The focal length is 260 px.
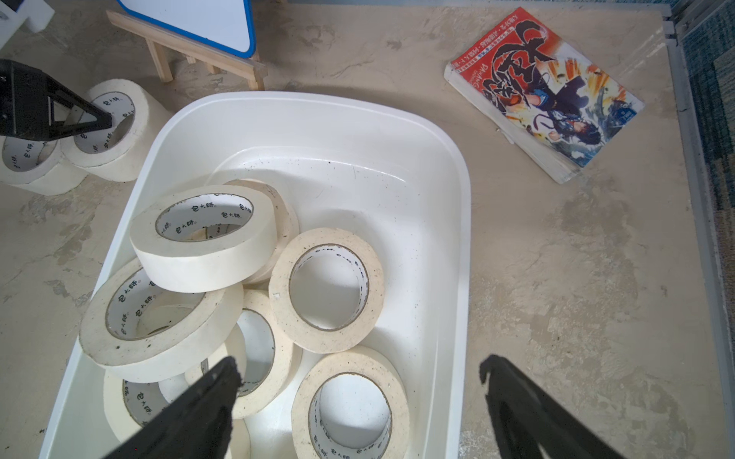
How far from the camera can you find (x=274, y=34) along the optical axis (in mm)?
411

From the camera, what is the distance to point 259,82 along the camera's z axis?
32.9 cm

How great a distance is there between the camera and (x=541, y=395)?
7.3 cm

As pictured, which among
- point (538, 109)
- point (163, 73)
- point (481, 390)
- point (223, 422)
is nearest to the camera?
point (223, 422)

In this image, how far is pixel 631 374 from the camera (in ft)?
0.914

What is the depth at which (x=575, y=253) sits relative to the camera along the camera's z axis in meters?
0.309

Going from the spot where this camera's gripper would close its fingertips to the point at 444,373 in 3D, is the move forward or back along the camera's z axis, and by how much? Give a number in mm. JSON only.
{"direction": "forward", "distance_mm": 137}

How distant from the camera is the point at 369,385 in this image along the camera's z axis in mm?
290

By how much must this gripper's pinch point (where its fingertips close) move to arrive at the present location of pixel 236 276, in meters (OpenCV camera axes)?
(-0.113, -0.010, 0.132)

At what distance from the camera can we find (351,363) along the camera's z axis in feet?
0.861

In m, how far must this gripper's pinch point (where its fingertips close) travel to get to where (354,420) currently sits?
0.239

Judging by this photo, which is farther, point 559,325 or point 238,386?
point 559,325

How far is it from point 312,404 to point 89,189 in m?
0.426

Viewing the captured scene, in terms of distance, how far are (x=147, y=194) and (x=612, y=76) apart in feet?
1.945

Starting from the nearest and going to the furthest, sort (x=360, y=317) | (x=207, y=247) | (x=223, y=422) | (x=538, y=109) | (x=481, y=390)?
(x=223, y=422), (x=207, y=247), (x=360, y=317), (x=481, y=390), (x=538, y=109)

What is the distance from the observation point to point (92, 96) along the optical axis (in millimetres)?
336

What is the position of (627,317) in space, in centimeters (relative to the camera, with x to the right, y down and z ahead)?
(29.9, 9.5, 29.1)

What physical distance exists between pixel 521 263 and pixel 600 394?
0.478 ft

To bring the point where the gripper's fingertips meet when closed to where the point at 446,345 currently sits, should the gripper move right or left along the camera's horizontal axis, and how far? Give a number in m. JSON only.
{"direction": "right", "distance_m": 0.075}

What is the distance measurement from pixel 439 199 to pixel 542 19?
33.2 cm

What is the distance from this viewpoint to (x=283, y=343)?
10.64 inches

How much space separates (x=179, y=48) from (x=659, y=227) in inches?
24.41

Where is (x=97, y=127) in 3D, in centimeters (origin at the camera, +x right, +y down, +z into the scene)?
(-34.1, -11.9, 33.0)

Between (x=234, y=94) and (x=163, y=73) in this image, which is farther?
(x=163, y=73)

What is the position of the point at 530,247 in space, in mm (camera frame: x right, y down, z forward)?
(204, 23, 314)

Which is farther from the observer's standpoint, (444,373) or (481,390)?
(481,390)

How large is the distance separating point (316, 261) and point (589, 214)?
34.2 cm
